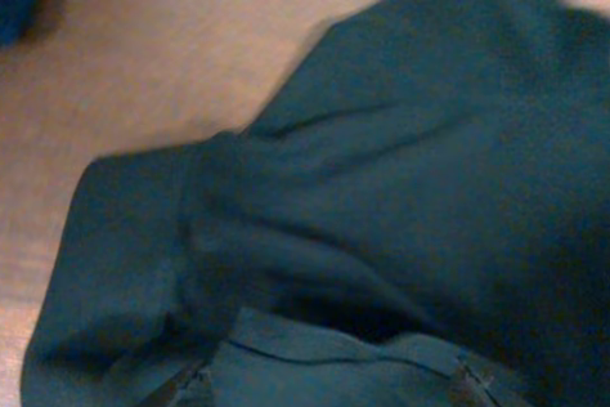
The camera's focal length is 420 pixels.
The axial distance from the jaws to the dark fabric at (458, 198) is 16.5 centimeters.
The side of the gripper that the dark fabric at (458, 198) is on is the right.
